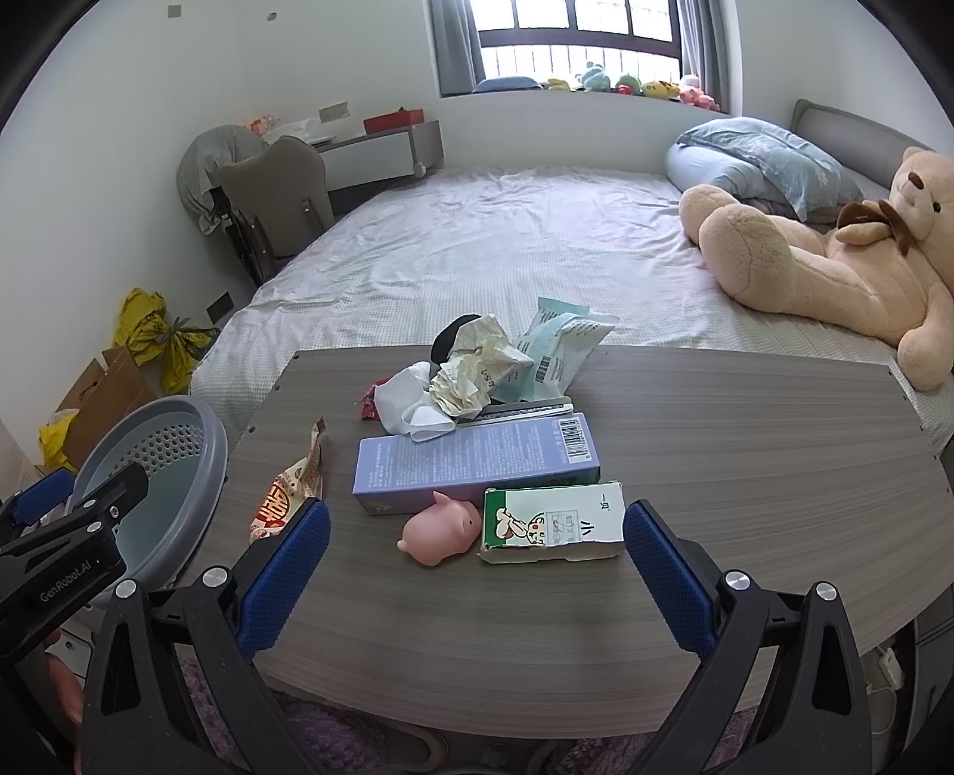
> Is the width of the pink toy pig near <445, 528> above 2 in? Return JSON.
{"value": false}
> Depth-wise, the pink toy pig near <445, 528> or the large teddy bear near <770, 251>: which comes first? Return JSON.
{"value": "pink toy pig"}
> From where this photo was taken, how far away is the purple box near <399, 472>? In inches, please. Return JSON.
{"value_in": 8.6}
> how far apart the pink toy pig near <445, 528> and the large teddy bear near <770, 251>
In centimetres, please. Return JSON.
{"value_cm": 61.1}
